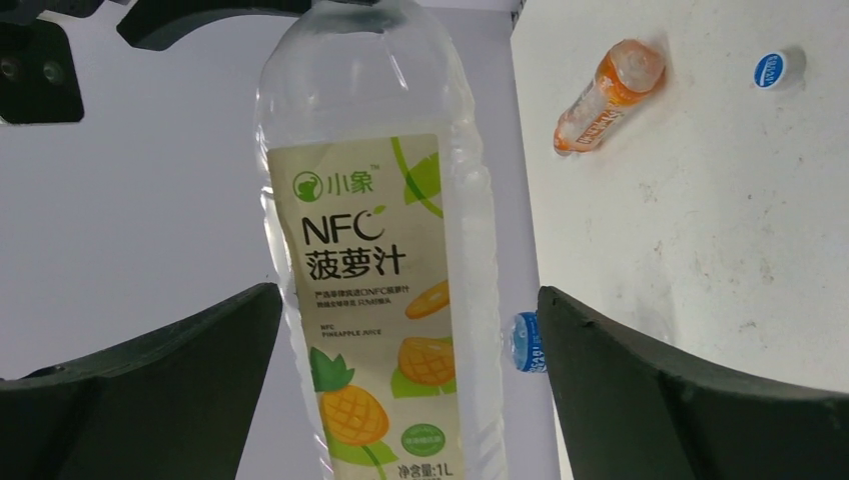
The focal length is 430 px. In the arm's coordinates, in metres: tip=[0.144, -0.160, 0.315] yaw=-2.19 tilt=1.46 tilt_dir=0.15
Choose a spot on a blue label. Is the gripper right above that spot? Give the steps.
Blue label: pixel (770, 65)
Spot straight below the gripper: (407, 294)
Error right in the image ≈ -0.154 m (measured parallel to the ground, though from here the point appears right of the landing spot)
Error up in the image ≈ 0.142 m
Image right, in the arm's axes = (cos(yaw), sin(yaw)) = (cos(-2.19), sin(-2.19)) = (-0.580, -0.814)
Image up, in the arm's axes = (-sin(yaw), cos(yaw)) = (0.814, -0.580)
Move = error right × image right + error up × image up = -0.154 × (-0.580, -0.814) + 0.142 × (0.814, -0.580) = (0.205, 0.043) m
Goal = tip + move = (0.144, -0.160) + (0.205, 0.043) = (0.349, -0.117) m
Distance to move = √(0.205² + 0.043²) = 0.209 m
Lined up (within 0.02 m)? 0.209 ≥ 0.02, so no
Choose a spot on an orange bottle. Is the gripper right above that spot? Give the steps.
Orange bottle: pixel (632, 67)
Spot straight below the gripper: (407, 294)
Error right in the image ≈ -0.292 m (measured parallel to the ground, though from here the point appears right of the landing spot)
Error up in the image ≈ 0.182 m
Image right, in the arm's axes = (cos(yaw), sin(yaw)) = (cos(-2.19), sin(-2.19)) = (-0.580, -0.814)
Image up, in the arm's axes = (-sin(yaw), cos(yaw)) = (0.814, -0.580)
Move = error right × image right + error up × image up = -0.292 × (-0.580, -0.814) + 0.182 × (0.814, -0.580) = (0.318, 0.132) m
Goal = tip + move = (0.144, -0.160) + (0.318, 0.132) = (0.462, -0.028) m
Distance to move = √(0.318² + 0.132²) = 0.344 m
Lined up (within 0.02 m)? 0.344 ≥ 0.02, so no
